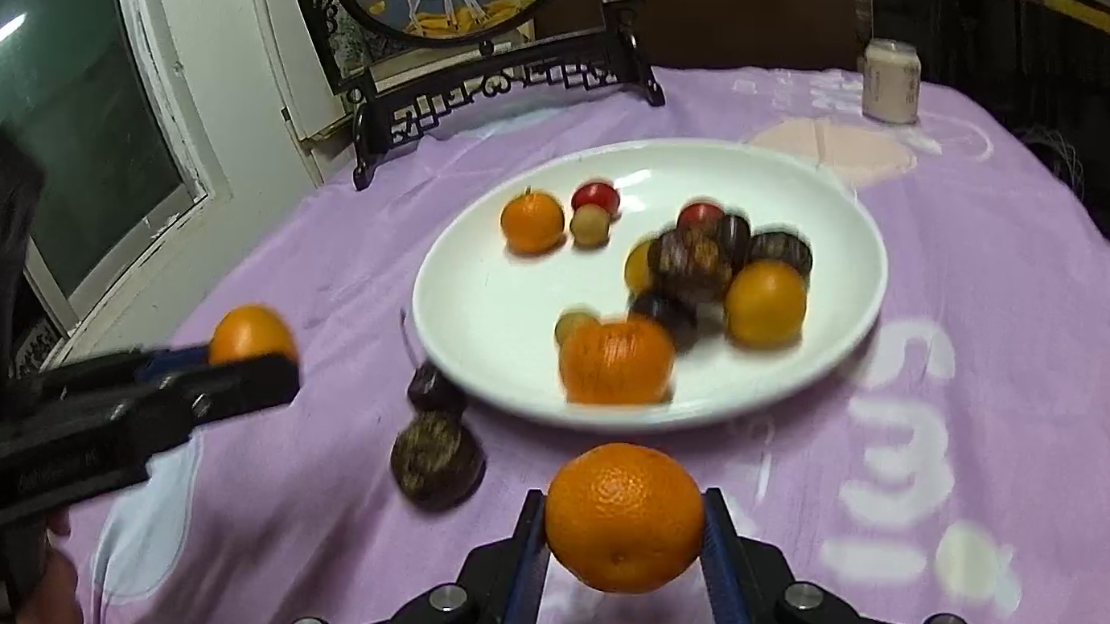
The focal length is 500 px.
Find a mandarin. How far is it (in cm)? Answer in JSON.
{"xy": [625, 518], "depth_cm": 10.3}
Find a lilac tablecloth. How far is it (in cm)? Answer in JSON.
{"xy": [997, 498], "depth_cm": 15.5}
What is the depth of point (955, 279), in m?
0.24
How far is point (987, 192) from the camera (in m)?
0.30
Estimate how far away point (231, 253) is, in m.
1.02
